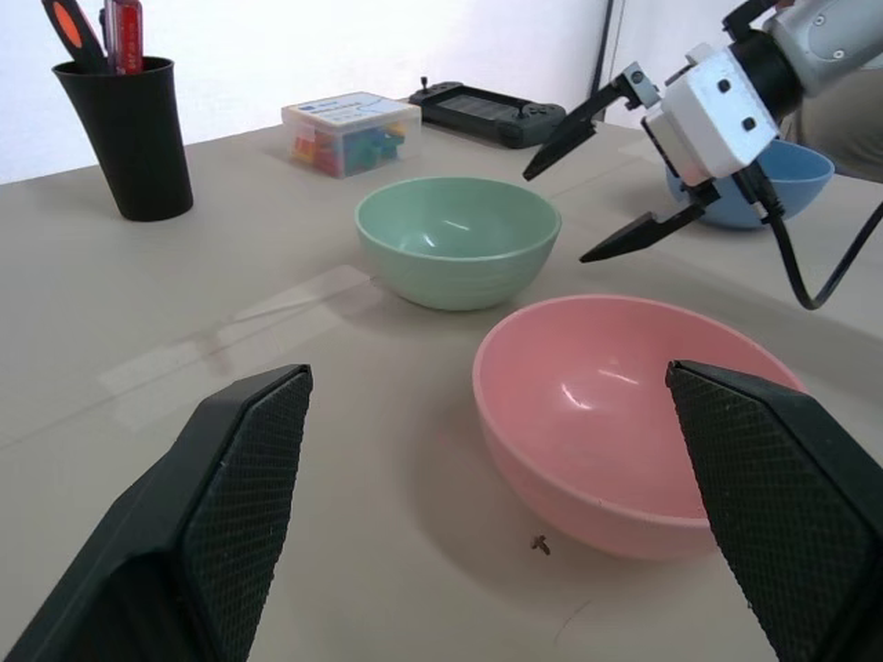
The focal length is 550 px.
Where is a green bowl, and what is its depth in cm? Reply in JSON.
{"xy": [451, 242], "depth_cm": 43.4}
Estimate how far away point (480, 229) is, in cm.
42.7
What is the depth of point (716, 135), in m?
0.265
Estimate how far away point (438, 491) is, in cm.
24.9
